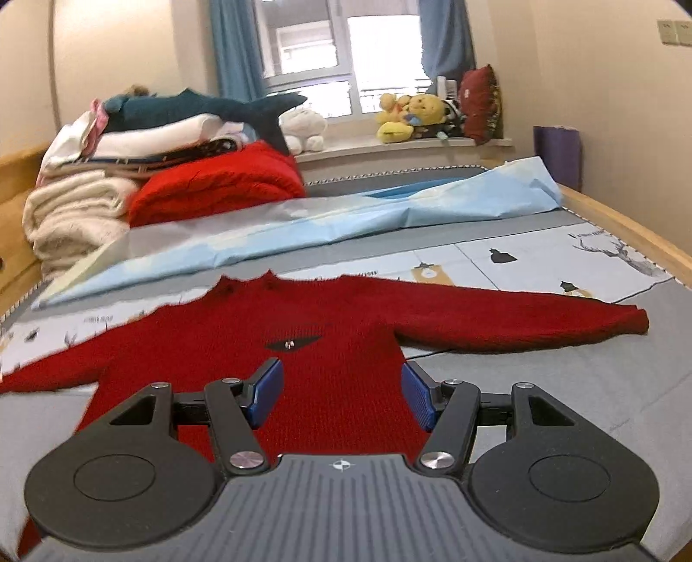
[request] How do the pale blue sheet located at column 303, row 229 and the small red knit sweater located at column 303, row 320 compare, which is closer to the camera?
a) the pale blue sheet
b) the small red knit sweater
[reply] b
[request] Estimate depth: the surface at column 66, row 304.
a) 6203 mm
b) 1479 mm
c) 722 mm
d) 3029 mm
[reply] c
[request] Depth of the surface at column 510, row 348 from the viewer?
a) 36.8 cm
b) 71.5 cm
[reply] a
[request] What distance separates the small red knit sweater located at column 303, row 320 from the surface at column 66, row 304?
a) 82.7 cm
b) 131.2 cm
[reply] a
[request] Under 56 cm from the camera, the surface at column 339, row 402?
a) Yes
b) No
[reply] a
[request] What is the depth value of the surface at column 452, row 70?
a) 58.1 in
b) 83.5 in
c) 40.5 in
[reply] a
